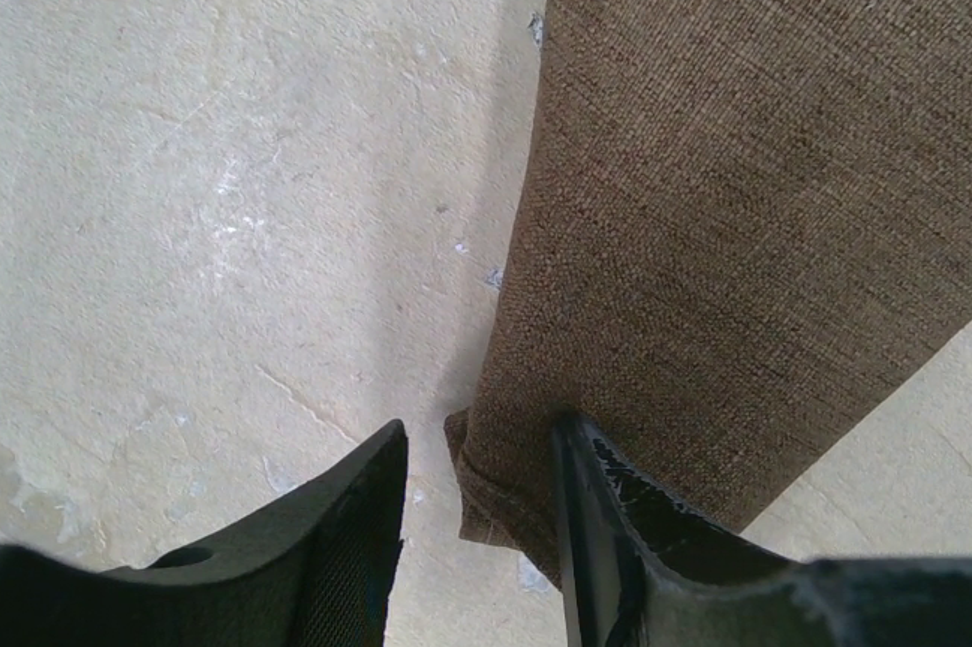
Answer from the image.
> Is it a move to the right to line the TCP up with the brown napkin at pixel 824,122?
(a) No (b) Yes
b
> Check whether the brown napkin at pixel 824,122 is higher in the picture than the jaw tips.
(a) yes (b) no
a
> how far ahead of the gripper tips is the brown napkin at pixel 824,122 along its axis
1.3 cm
